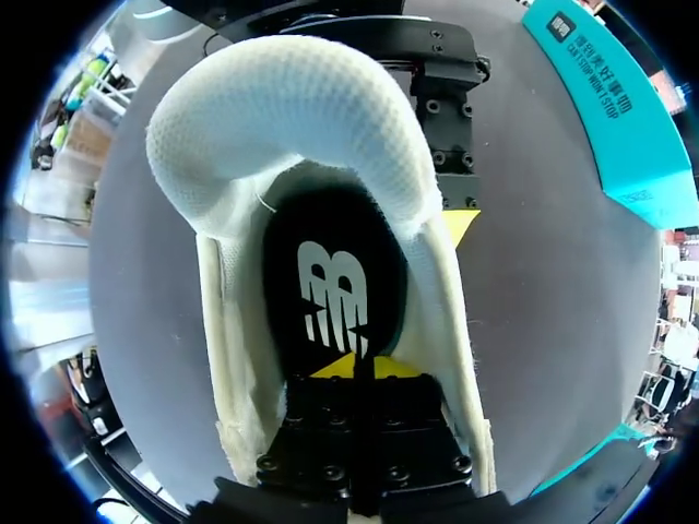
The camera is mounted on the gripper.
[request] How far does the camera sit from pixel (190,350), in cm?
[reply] 13.4 cm
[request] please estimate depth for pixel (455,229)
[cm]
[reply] 8.0 cm
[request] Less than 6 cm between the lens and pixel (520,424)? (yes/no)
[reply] no
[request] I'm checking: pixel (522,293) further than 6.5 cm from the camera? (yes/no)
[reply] yes
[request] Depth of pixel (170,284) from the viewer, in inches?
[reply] 5.2 in
